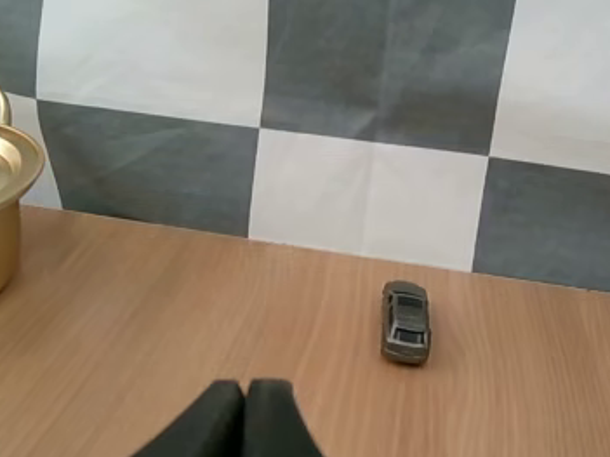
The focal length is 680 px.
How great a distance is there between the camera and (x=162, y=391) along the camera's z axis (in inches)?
13.22

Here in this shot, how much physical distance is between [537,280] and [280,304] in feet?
0.584

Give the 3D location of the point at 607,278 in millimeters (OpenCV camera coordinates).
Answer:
(202, 34, 444)

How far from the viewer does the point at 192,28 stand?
1.493 ft

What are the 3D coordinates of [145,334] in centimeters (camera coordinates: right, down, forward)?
(-8.8, 5.9, 37.6)

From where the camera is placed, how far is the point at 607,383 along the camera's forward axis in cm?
36.2

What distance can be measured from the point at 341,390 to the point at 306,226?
0.154 m

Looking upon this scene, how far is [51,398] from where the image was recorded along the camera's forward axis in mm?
327

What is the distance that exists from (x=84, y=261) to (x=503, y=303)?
270 millimetres

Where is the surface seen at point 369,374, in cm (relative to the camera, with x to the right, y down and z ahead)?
(3.4, 7.7, 35.7)

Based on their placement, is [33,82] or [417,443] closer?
[417,443]

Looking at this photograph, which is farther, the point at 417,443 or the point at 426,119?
the point at 426,119

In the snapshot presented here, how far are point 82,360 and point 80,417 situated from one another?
43 millimetres

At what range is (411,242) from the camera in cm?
46.4

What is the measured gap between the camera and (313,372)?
35.6cm

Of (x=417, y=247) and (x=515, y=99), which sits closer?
(x=515, y=99)

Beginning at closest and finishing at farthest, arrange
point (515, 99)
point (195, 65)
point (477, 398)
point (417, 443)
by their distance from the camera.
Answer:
point (417, 443)
point (477, 398)
point (515, 99)
point (195, 65)

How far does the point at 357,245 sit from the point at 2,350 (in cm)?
23.1

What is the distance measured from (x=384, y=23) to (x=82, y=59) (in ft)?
0.688

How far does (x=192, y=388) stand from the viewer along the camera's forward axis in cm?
33.9

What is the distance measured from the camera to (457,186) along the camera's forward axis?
450 mm

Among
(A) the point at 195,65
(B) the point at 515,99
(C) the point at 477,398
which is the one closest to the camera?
(C) the point at 477,398

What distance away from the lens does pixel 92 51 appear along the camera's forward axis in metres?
0.468
